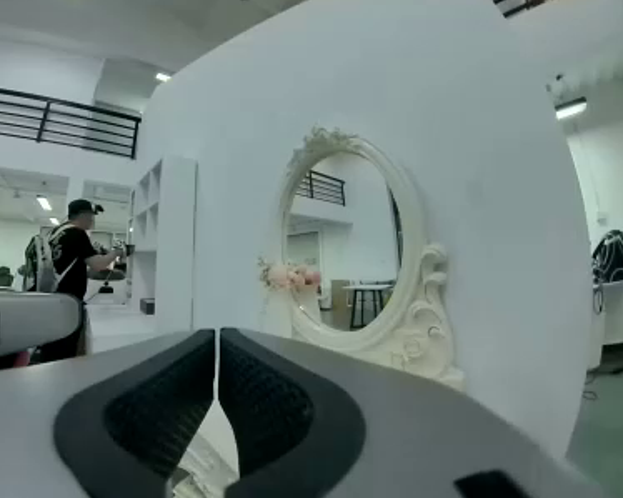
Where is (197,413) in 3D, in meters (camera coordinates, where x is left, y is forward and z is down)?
(0.043, 0.093, 0.074)

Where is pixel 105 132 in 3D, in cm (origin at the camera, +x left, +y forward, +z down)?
(309.4, 271.6, -179.4)

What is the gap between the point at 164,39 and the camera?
3.116 m

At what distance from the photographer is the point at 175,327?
53.85 inches

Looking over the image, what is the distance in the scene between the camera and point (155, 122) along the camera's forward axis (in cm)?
229.7

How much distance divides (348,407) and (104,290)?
3.080 meters

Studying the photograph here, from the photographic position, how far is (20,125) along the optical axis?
171.1cm

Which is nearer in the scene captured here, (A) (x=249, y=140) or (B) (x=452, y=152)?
(B) (x=452, y=152)

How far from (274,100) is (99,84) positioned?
14.647 ft

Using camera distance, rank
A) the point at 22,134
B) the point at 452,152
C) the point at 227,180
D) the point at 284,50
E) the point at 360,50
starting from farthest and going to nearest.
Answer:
the point at 22,134 > the point at 227,180 > the point at 284,50 > the point at 360,50 > the point at 452,152

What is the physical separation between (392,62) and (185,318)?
162.7cm

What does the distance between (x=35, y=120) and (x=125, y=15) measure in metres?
2.511

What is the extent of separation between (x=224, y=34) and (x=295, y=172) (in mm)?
5058

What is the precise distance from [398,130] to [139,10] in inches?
202.95

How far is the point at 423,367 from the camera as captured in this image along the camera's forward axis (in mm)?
605

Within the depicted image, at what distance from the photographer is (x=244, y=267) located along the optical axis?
44.10 inches

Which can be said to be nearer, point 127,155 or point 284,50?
point 284,50

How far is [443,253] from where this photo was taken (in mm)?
603

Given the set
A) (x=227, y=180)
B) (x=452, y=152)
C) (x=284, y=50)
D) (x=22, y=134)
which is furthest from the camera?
(x=22, y=134)

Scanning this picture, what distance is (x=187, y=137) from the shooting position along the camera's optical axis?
161.1 cm

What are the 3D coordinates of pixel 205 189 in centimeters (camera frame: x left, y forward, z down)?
(62.8, 139.2, -36.1)

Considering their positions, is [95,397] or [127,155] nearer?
[95,397]

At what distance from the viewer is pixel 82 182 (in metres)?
2.525
